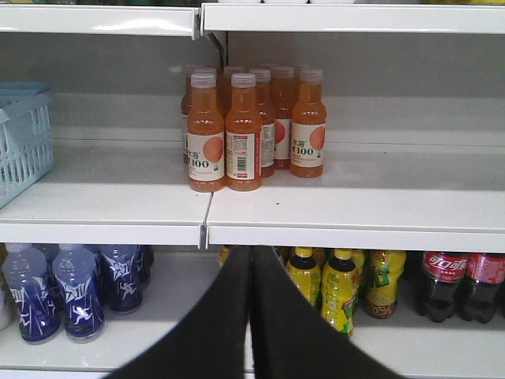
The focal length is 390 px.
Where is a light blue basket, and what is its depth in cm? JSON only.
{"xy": [27, 159], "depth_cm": 66.6}
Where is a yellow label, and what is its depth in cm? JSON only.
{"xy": [339, 286], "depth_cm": 69.3}
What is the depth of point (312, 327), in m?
0.075
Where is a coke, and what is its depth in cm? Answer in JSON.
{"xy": [443, 268], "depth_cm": 75.6}
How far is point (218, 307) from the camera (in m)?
0.082
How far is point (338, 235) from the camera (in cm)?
57.9
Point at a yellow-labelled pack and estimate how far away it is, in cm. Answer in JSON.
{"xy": [304, 272], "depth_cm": 69.5}
